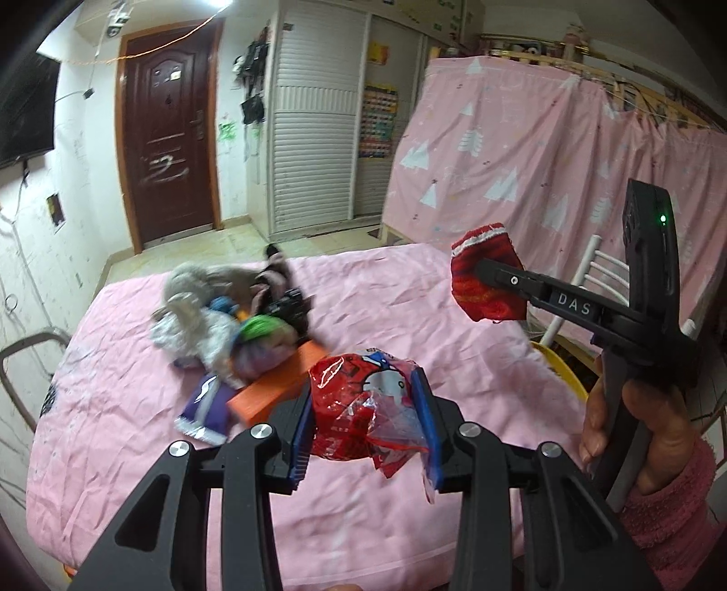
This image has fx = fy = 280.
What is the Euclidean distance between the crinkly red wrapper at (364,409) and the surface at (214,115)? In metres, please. Around 2.594 m.
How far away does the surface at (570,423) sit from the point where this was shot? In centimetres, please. Around 20.5 cm.
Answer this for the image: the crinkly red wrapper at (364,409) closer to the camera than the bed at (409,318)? Yes.
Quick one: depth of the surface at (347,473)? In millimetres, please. Around 170 mm.
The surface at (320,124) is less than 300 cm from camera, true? Yes.
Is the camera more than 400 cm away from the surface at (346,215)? No.
